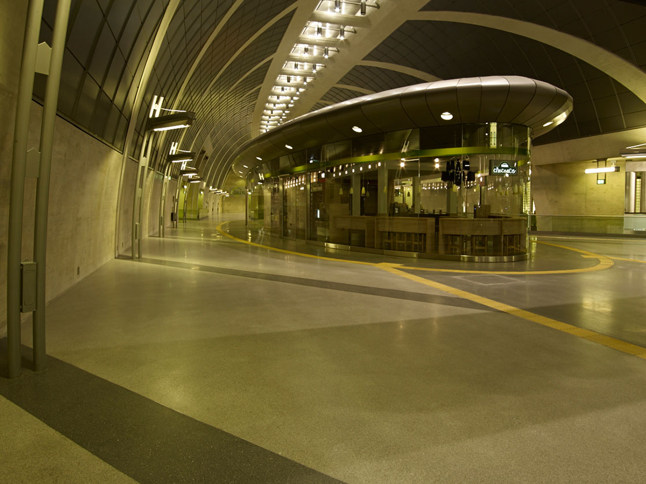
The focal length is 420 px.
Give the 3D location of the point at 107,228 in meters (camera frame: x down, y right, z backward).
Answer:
(-0.37, -5.76, -11.59)

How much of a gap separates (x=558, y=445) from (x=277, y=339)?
3024 millimetres

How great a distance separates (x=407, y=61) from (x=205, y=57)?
16.2 m

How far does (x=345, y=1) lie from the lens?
73.4ft

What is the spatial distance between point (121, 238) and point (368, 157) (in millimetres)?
8840

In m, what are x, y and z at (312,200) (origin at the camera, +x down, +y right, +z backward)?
(-1.80, -0.45, -18.29)

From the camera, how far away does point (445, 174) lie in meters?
12.7

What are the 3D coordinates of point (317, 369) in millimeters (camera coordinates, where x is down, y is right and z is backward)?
(1193, -47, -4047)

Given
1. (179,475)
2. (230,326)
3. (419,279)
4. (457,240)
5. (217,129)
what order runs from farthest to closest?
(217,129)
(457,240)
(419,279)
(230,326)
(179,475)

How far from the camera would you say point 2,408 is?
3288 mm

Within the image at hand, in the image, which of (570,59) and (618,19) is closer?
(618,19)

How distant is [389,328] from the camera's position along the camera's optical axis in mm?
5352

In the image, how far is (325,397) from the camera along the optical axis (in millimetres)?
3448

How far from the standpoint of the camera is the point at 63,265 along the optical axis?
7.59 meters

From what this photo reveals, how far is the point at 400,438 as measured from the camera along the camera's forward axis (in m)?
2.84

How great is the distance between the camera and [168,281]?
8.82m

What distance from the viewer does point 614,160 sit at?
25.5m

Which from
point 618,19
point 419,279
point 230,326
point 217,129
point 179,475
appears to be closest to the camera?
point 179,475

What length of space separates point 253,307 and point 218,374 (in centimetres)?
259

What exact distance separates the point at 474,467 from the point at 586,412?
1257 mm

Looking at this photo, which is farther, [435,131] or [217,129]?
[217,129]

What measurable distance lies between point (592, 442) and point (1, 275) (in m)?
5.80

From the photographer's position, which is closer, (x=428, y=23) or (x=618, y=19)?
(x=618, y=19)
